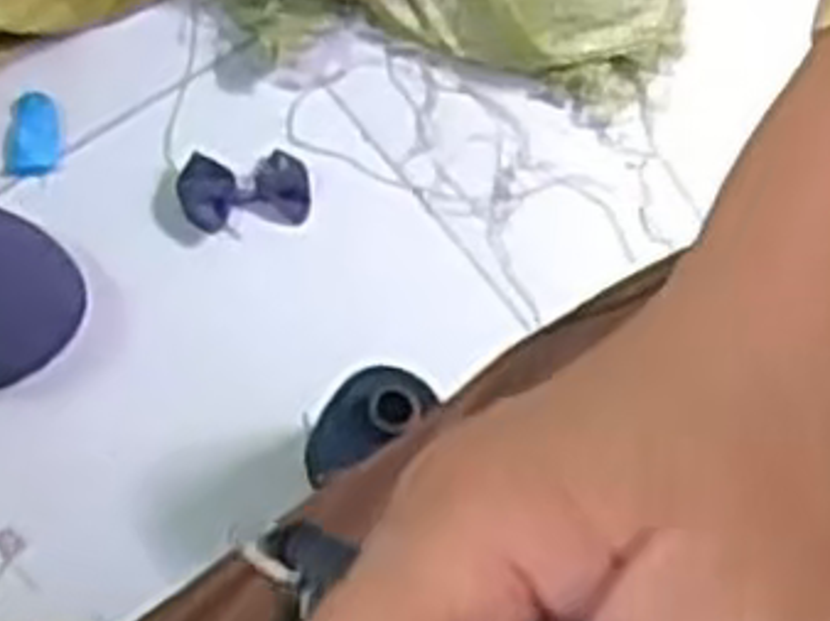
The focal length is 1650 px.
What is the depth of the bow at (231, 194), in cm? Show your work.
Opposite edges: (173, 195), (312, 191)
True size ≈ 7.7 cm
Apparent size = √((312 - 173)² + (195 - 191)²) = 139 px
Depth = focal length × true size / apparent size = 1650 × 7.7 / 139 = 91.4 cm
